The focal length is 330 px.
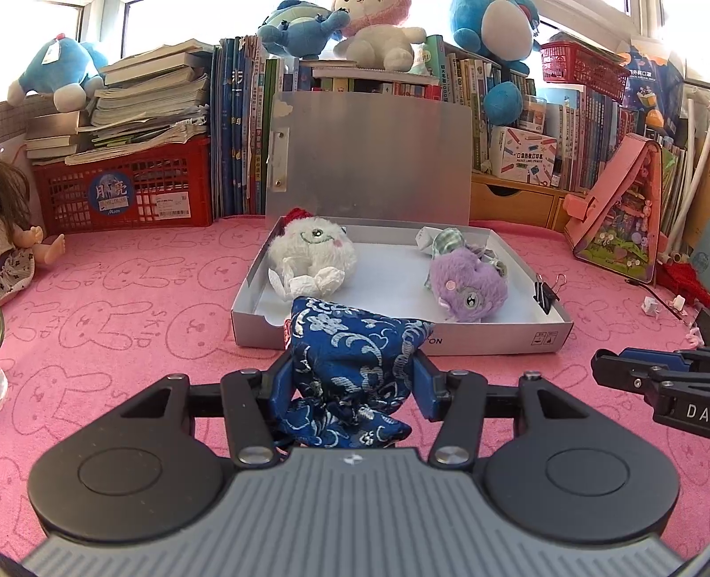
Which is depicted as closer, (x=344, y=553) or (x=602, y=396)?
(x=344, y=553)

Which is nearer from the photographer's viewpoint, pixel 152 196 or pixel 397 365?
pixel 397 365

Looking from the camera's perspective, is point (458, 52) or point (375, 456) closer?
point (375, 456)

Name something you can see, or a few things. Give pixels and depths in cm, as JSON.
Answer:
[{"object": "purple plush", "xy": [471, 289], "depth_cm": 30.1}, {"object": "shallow grey cardboard box", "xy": [488, 340], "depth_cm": 26.3}, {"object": "soft blue brocade pouch", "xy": [351, 355], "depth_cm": 13.4}, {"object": "fluffy white plush", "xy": [311, 258], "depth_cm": 33.0}]

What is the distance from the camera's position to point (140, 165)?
43.2cm

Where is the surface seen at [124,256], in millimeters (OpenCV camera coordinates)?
(-325, -32, 386)

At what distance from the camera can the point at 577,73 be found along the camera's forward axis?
18.68 inches

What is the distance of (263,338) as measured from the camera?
25.7 centimetres

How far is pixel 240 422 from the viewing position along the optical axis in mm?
71

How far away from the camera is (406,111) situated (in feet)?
1.558

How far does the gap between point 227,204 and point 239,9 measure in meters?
0.474

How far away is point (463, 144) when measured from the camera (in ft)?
1.599

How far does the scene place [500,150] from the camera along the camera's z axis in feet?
1.731

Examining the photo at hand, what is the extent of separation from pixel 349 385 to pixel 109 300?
0.320 meters

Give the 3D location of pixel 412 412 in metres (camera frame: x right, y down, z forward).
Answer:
(0.040, 0.094, 0.219)

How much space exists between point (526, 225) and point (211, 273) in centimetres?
53.7

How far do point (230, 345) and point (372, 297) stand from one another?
0.149 meters

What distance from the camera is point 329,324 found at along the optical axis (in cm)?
15.0
